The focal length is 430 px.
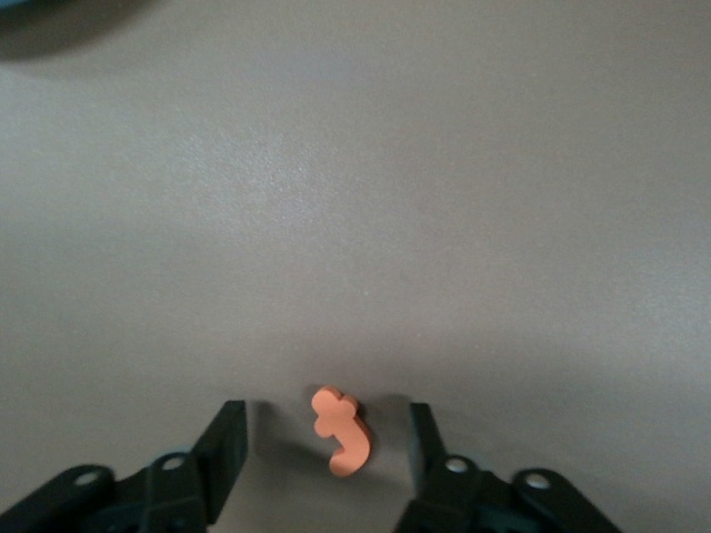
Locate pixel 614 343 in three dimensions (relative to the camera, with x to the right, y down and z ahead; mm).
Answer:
(93, 27, 155)

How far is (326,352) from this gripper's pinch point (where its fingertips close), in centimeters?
2.7

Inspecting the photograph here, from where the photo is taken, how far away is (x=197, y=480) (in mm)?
109

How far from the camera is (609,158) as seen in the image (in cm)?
15.8

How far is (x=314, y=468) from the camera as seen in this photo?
0.16 m

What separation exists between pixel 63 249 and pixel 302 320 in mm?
105

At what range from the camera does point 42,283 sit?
0.18 meters

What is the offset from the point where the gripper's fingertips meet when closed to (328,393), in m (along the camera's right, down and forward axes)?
(0.000, -0.014, -0.006)

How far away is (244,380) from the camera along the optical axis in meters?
0.17

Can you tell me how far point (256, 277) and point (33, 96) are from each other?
0.409 feet

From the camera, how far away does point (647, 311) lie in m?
0.15

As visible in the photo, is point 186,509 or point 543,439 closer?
point 186,509

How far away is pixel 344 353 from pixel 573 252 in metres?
0.09

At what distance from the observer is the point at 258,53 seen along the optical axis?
0.17 meters

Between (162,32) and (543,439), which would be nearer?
(543,439)

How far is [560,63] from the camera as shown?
0.16 metres

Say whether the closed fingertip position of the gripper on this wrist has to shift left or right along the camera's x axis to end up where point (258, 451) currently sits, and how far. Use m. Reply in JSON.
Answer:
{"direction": "left", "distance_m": 0.028}

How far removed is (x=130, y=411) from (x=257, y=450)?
0.05 meters

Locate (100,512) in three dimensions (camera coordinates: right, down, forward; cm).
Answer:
(-6.1, 5.8, 10.1)

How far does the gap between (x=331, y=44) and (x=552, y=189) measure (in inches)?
4.03

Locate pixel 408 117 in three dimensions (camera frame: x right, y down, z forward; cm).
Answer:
(1.9, -5.8, 16.6)

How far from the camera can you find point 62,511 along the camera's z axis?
0.313 ft

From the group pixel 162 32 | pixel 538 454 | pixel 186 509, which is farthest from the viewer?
pixel 162 32

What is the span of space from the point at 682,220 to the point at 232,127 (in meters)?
0.17

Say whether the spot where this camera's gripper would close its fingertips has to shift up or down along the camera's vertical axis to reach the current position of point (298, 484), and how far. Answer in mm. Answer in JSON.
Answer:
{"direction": "down", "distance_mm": 23}

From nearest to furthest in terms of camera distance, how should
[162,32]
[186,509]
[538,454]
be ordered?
[186,509] < [538,454] < [162,32]
